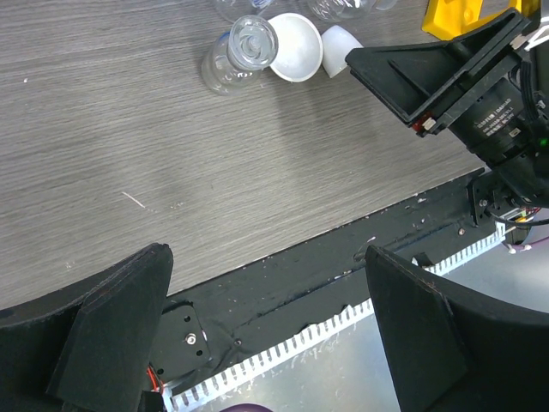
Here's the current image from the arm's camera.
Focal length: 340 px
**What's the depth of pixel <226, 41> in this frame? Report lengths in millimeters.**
The z-distance from the camera to pixel <226, 41> is 248 mm.

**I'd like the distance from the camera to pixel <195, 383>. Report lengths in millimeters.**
Relative to the camera, pixel <195, 383> sits at a depth of 349 mm.

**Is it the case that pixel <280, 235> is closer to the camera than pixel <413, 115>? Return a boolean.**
false

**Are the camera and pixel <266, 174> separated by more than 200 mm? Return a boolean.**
true

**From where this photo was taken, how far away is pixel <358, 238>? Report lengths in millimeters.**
Pixel <358, 238> has a depth from the camera of 417 mm.

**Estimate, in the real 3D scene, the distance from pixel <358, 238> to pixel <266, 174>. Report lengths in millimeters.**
Straight-line distance, pixel <358, 238> to pixel <266, 174>: 146 mm.

